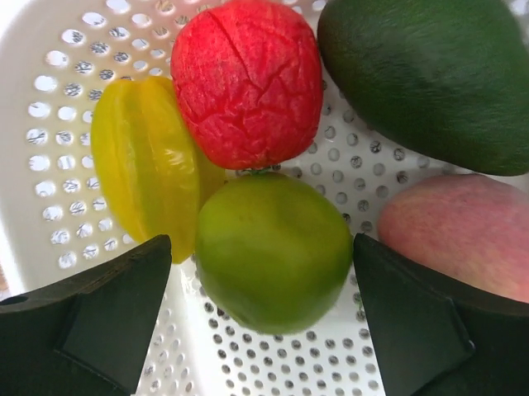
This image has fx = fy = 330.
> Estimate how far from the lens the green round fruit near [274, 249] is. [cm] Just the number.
12.1
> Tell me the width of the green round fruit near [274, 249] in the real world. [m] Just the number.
0.067
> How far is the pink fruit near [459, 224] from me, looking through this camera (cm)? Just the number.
10.9
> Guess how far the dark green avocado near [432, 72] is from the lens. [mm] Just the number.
103
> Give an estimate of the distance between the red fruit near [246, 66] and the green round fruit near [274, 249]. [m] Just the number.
0.066
